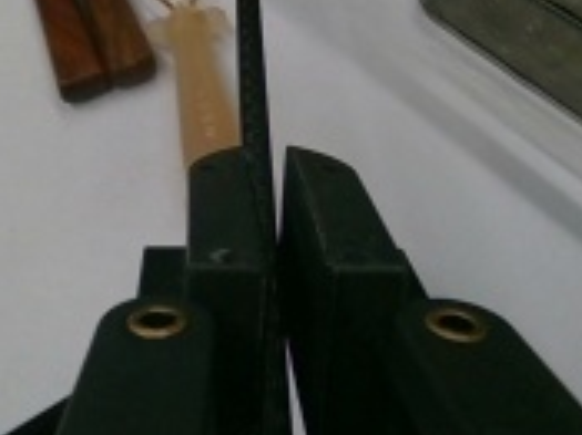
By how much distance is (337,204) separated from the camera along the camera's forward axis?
0.09 meters

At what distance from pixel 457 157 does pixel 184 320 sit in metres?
0.16

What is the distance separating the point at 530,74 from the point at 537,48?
11 millimetres

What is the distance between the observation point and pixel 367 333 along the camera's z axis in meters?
0.08

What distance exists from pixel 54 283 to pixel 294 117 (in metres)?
0.09

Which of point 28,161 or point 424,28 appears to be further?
point 424,28

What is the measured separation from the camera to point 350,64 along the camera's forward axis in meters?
0.23

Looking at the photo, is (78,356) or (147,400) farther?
(78,356)

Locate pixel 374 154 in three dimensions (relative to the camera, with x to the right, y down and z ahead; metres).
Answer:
(0.023, -0.019, 0.215)

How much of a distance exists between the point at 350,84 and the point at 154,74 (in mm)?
65

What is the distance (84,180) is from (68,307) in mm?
41

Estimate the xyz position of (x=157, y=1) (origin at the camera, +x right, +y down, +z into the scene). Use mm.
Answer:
(-48, -79, 253)

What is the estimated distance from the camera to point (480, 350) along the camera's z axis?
7.0 cm

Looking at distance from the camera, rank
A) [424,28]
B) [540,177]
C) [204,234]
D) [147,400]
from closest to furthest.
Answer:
[147,400] < [204,234] < [540,177] < [424,28]

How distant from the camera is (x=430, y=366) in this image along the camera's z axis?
6.8cm

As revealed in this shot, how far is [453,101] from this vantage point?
0.22 m

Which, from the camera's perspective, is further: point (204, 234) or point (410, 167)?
point (410, 167)

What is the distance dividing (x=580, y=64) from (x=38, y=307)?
0.16 metres

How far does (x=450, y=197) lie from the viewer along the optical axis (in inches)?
8.12

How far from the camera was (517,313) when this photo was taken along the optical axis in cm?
18.8

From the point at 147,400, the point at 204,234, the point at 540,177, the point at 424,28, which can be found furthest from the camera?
the point at 424,28

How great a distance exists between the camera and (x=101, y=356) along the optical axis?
0.213 ft

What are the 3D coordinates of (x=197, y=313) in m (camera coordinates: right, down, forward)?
(-0.009, 0.009, 0.072)
